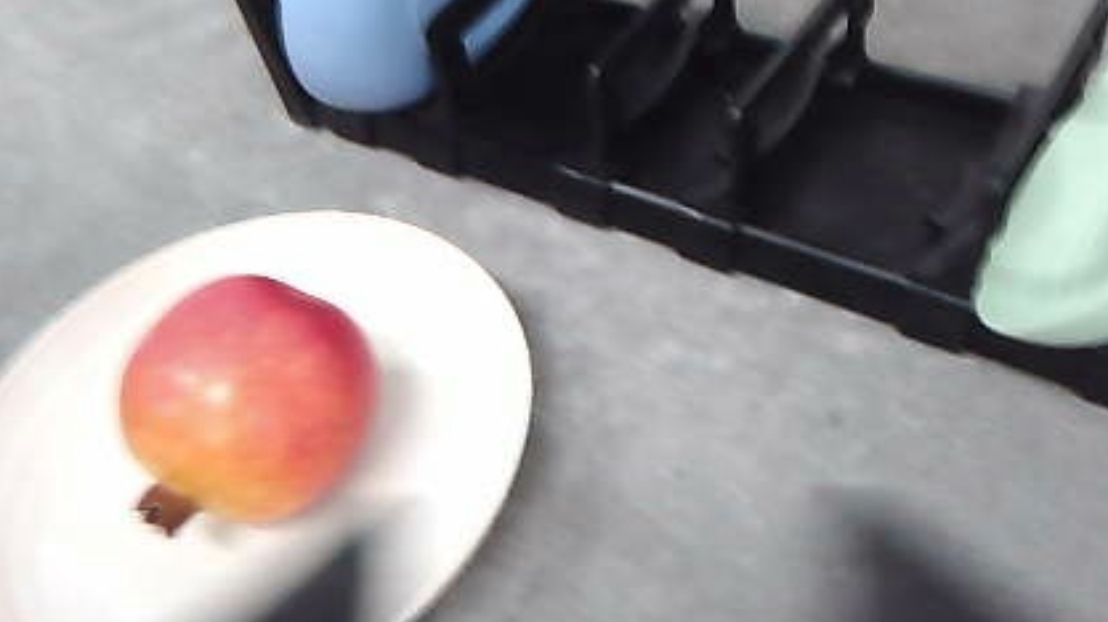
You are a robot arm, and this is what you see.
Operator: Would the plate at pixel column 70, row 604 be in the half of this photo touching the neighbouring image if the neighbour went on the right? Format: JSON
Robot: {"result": "no"}
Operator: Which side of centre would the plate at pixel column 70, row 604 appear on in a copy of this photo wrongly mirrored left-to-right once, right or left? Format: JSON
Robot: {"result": "right"}
